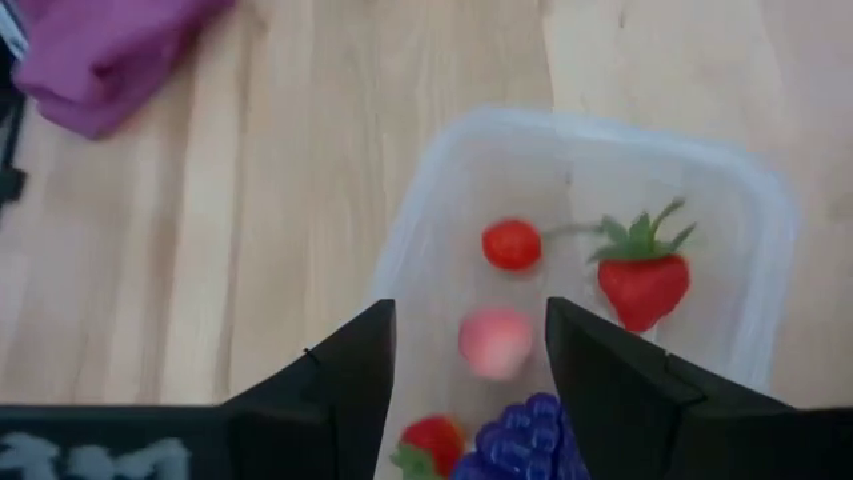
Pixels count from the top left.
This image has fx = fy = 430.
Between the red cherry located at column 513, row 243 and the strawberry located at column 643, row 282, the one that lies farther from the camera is the red cherry.
